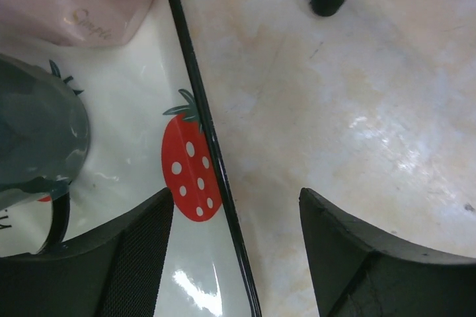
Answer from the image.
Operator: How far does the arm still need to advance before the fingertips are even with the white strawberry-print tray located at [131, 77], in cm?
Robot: Approximately 7.3 cm.
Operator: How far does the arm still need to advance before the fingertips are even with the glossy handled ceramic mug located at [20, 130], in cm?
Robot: Approximately 1.4 cm.
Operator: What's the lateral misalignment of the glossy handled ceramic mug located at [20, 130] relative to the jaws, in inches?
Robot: Left: 4.0 in.
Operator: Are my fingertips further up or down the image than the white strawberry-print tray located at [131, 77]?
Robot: Down.
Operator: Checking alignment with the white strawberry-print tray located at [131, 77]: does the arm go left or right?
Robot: Left.
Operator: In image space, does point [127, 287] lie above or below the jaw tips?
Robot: Below.
